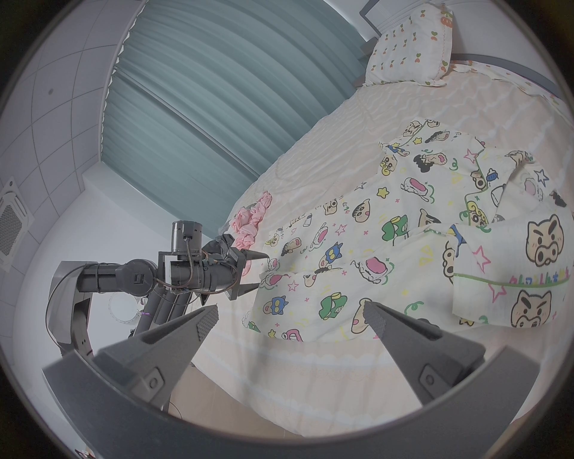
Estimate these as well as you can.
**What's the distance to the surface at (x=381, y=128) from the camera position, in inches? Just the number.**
14.3

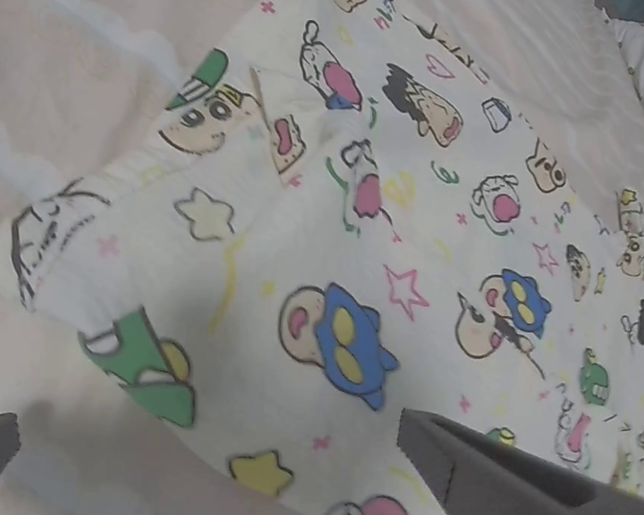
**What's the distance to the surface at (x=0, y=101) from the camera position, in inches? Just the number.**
4.1

